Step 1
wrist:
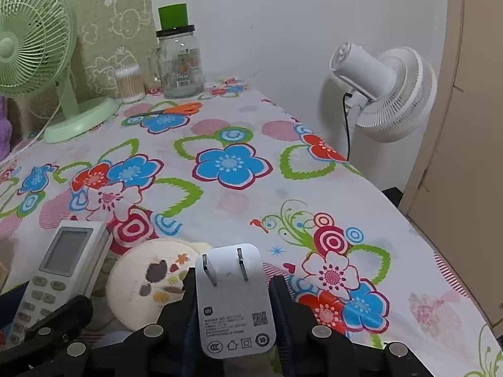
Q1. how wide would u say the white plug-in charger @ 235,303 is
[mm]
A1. Approximately 28 millimetres.

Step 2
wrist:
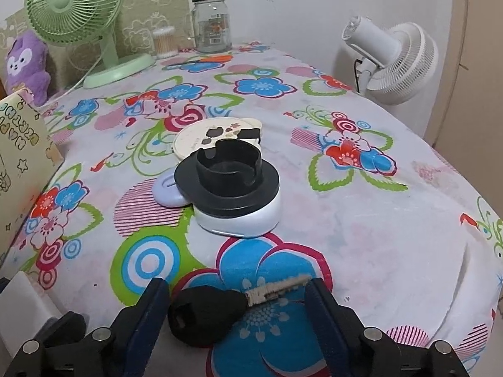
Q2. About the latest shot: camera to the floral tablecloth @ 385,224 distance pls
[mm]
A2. I'd estimate 145 millimetres.

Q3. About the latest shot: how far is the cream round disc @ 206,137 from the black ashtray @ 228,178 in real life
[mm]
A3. ~95 millimetres

